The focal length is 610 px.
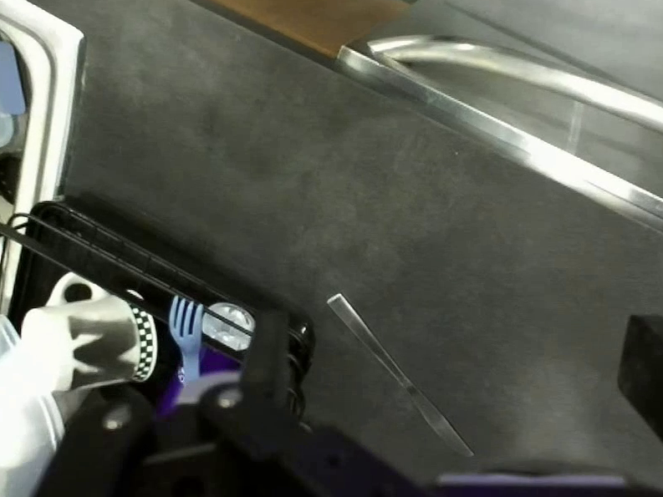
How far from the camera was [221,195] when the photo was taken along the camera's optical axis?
0.556m

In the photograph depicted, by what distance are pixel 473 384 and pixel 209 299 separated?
0.260 m

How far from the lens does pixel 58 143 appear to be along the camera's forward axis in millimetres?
570

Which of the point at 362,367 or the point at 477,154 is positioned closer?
the point at 477,154

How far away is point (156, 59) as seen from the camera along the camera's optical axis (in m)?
0.519

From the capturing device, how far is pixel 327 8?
632mm

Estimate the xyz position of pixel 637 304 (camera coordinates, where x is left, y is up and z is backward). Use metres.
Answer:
(-0.253, -0.046, -0.501)

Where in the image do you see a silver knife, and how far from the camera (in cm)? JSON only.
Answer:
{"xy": [398, 372], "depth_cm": 59.1}

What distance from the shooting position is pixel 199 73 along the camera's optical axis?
51.3 cm

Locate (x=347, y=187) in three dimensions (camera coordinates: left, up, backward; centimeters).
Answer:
(-1.4, 5.2, -52.1)

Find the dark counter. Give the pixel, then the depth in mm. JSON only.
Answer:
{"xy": [494, 243], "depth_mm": 510}

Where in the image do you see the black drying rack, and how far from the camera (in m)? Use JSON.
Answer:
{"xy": [101, 239], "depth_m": 0.548}

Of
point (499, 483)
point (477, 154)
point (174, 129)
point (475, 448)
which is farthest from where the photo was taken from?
point (475, 448)

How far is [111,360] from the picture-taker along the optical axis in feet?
1.696

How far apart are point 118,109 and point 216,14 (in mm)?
128

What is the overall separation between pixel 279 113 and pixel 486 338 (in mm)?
269

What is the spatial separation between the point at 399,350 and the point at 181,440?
0.482 metres

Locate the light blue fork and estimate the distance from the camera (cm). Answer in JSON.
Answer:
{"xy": [186, 336], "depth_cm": 50.8}

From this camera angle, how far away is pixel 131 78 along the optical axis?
0.531 m

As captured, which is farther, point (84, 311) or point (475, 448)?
point (475, 448)

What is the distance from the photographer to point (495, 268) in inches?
20.47
